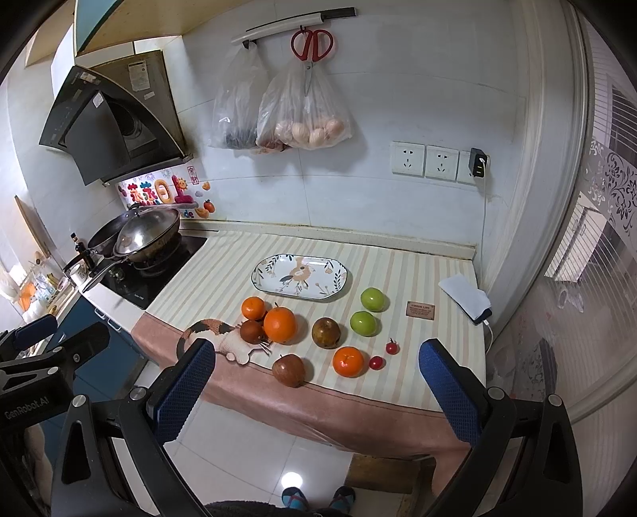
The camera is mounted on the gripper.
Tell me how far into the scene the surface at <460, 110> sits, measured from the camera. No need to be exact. 421 mm
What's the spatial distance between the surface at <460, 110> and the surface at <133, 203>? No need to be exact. 1580 mm
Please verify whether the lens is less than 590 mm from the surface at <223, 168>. no
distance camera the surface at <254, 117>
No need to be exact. 522 mm
